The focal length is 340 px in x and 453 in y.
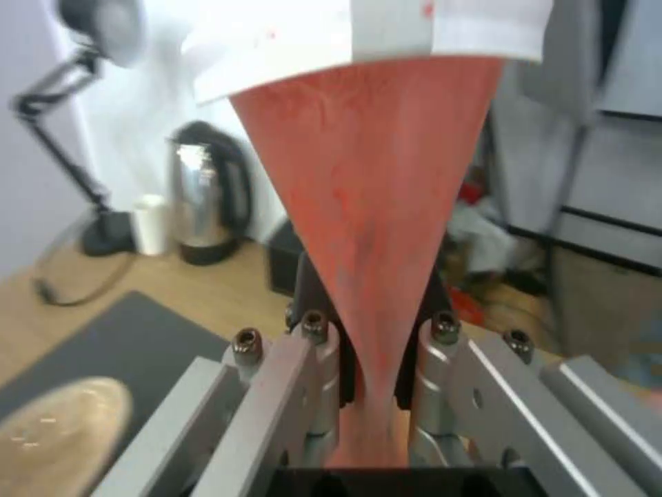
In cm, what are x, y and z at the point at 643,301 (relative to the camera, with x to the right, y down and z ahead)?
(191.7, 25.8, 202.5)

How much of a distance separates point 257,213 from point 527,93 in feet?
4.352

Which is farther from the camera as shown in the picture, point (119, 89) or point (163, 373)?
point (119, 89)

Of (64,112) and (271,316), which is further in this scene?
(64,112)

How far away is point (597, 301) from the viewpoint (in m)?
2.001

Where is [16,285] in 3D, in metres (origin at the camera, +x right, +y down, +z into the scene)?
(-0.679, 0.064, 0.699)

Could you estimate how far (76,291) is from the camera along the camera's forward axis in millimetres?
695

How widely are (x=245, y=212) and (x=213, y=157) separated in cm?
11.3

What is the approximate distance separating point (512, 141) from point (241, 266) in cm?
224.3

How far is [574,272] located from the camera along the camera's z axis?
219.7 cm

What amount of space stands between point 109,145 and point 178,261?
47.0cm

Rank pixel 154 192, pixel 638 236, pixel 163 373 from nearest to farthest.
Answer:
pixel 163 373 → pixel 154 192 → pixel 638 236

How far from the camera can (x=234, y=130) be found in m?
0.769

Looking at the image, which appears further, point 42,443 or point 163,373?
point 163,373

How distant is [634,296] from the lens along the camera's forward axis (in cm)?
205.1

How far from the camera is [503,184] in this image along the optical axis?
2380 mm

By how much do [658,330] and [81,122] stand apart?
2.832 m

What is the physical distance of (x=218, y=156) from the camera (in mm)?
714

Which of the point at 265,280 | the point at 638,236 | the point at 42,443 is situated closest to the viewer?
the point at 42,443

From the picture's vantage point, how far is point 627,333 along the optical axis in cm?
182.5

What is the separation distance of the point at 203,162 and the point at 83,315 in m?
0.329

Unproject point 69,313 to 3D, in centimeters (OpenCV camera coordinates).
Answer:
(-52.7, 10.1, 65.1)

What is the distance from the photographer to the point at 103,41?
23.38 inches
